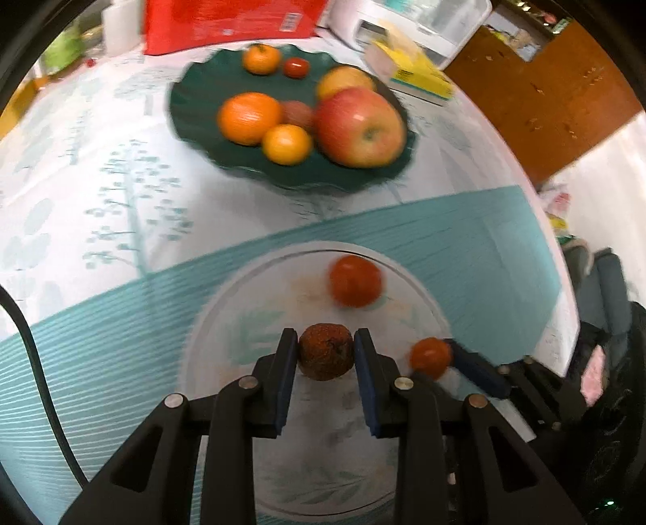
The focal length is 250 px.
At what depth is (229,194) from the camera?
0.160 metres

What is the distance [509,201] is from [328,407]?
40.3cm

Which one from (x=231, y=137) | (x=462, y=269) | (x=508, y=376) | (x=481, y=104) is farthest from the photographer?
(x=481, y=104)

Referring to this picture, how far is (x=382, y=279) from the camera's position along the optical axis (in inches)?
6.03

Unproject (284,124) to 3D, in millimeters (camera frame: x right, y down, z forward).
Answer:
(-26, -106, 153)

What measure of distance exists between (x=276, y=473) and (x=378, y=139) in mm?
238

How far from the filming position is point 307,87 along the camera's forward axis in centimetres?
21.9

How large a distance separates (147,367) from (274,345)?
81 mm

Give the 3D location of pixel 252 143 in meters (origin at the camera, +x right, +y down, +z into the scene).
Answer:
(-0.051, -0.096, 0.161)

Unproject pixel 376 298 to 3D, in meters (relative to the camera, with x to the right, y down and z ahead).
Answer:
(0.034, 0.015, 0.152)

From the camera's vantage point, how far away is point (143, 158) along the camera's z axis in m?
0.145

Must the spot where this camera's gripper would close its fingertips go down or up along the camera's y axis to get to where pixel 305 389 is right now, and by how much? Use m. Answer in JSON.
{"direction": "down", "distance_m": 0.036}

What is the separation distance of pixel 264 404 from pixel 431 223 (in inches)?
8.27

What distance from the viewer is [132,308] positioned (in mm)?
118

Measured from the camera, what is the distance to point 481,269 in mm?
226

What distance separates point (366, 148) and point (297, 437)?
0.656 feet

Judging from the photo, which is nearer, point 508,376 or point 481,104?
point 508,376

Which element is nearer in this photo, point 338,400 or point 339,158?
point 338,400

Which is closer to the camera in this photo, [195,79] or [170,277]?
[170,277]

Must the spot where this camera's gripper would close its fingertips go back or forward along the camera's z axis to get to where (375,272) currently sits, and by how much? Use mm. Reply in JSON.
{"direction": "forward", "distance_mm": 19}

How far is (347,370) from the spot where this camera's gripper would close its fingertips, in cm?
2.2

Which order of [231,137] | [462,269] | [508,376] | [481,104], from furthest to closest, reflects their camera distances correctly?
[481,104], [462,269], [231,137], [508,376]

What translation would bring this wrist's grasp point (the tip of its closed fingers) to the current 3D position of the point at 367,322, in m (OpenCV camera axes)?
(0.032, -0.002, 0.035)

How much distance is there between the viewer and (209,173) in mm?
160

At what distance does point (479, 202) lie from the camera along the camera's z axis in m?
0.265

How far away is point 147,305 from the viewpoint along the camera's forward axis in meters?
0.122

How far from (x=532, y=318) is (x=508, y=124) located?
1732 millimetres
